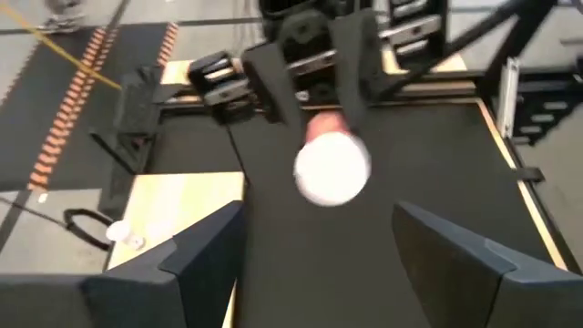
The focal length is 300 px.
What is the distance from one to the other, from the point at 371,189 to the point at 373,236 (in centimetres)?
9.1

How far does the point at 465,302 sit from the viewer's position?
0.221 feet

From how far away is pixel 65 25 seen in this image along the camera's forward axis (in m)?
2.342

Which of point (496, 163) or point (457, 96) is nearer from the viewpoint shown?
point (496, 163)

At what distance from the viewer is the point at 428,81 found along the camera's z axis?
67.3 cm

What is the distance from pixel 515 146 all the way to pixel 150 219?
691 mm

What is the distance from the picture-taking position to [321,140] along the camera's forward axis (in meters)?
0.107

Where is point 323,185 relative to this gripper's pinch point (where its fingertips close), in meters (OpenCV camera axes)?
(0.001, -0.012, 0.001)

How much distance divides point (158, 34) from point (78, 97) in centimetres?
75.0

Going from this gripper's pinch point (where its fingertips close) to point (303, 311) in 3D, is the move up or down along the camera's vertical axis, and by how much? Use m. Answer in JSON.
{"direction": "down", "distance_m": 0.196}

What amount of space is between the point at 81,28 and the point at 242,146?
2.552 meters

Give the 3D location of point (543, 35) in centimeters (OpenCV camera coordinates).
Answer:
(166.6, -88.2, 195.1)

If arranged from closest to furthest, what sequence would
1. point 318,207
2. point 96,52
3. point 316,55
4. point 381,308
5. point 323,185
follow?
1. point 323,185
2. point 316,55
3. point 381,308
4. point 318,207
5. point 96,52

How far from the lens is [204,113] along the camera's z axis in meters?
0.661

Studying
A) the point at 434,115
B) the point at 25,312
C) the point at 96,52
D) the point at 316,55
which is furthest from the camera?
the point at 96,52

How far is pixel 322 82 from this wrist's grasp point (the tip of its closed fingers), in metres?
0.138

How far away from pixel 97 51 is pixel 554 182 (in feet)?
9.616

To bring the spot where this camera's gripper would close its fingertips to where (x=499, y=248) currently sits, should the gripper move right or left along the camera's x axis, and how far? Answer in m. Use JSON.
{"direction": "right", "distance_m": 0.038}

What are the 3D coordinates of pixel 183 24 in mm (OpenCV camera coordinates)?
(-858, -1113, 2281)

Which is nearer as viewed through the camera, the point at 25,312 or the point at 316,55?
the point at 25,312

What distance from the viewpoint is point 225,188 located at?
0.511 meters

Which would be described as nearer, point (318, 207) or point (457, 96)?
point (318, 207)

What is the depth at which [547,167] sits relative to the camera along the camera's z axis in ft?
4.637

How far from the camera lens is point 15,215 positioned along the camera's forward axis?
1473 mm

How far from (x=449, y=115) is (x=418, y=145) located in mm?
114

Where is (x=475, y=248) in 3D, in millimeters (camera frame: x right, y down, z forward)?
(42, 19, 68)

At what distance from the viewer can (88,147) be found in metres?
1.675
